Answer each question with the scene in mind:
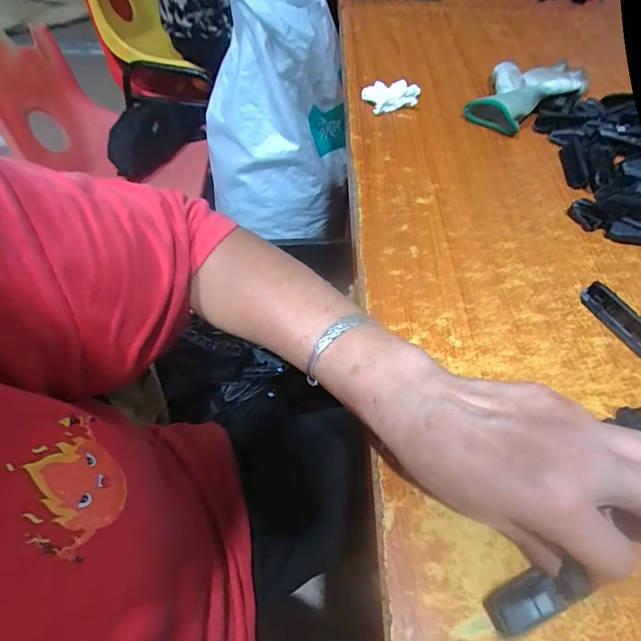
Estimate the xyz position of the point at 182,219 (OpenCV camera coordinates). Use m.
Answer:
(-0.096, -0.071, 0.271)

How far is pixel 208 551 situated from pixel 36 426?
19.0 centimetres

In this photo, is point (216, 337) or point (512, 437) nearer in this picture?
point (512, 437)

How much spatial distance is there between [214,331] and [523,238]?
1.801 ft

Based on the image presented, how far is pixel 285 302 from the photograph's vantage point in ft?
0.83

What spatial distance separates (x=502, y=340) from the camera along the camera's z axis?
0.32 meters

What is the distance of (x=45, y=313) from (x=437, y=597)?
0.866 ft

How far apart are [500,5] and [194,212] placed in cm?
81.9

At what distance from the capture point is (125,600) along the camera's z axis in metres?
0.20

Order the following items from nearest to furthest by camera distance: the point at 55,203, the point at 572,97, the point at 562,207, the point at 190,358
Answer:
1. the point at 55,203
2. the point at 562,207
3. the point at 572,97
4. the point at 190,358

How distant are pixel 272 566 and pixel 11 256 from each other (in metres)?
0.34

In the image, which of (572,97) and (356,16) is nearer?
(572,97)

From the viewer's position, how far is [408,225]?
1.293 feet

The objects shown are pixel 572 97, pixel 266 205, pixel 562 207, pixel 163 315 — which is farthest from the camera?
pixel 266 205

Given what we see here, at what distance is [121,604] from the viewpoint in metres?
0.20

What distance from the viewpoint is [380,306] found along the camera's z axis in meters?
0.34

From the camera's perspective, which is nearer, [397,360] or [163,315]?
[397,360]

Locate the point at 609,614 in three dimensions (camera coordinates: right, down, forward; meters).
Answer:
(0.163, 0.167, 0.220)

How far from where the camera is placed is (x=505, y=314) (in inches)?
13.21

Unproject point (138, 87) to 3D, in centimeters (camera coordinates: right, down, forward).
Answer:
(-50.4, -64.7, 107.7)

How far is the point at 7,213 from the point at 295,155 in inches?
25.05

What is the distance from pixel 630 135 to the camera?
17.50 inches

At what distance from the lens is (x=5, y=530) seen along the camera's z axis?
16.9 cm
